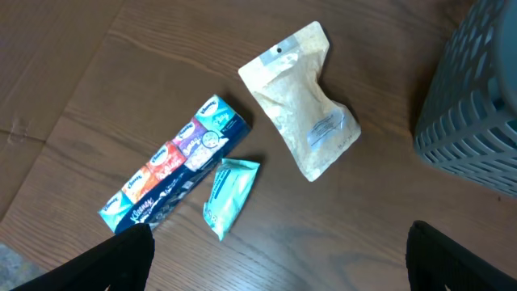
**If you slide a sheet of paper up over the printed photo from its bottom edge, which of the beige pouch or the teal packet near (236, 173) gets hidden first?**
the teal packet

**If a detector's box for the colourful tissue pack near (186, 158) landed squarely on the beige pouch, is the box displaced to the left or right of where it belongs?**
right

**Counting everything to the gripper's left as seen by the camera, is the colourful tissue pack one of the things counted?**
yes

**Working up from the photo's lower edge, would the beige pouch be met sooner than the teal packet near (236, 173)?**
no

